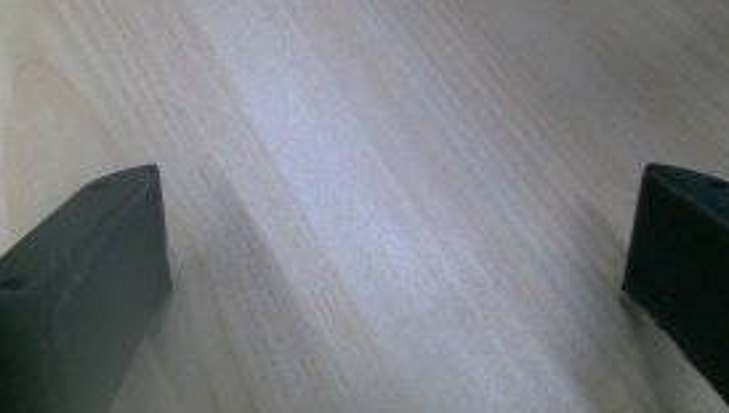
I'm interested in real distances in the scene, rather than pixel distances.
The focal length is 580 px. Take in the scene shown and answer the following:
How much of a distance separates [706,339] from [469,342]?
0.116 feet

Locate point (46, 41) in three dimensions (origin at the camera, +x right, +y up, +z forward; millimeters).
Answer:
(-72, 37, 125)

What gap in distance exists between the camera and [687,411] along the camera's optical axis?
9.5cm

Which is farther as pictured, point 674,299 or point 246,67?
point 246,67

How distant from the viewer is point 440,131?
116 mm

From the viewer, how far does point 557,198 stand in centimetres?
11.0

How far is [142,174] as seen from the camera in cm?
8.4

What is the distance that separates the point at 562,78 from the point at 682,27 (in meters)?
0.032

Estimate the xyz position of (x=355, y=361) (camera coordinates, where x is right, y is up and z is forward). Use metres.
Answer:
(-0.002, -0.025, 0.098)

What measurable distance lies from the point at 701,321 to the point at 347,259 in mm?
55

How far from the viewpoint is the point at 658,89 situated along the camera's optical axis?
12.0cm

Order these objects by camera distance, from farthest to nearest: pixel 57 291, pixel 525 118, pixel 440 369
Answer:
pixel 525 118 → pixel 440 369 → pixel 57 291

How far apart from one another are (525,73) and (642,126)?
0.025 meters

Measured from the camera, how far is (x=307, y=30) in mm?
127

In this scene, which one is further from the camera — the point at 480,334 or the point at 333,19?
the point at 333,19

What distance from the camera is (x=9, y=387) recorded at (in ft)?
0.204

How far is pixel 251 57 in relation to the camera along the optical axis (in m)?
0.124

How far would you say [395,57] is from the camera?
0.124 metres

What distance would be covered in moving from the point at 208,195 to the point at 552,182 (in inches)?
2.58

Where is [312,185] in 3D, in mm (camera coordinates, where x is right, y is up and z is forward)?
(-10, 4, 111)

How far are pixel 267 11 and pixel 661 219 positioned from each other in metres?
0.092

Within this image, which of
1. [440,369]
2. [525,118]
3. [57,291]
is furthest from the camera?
[525,118]

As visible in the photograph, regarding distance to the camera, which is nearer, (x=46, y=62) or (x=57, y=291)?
(x=57, y=291)
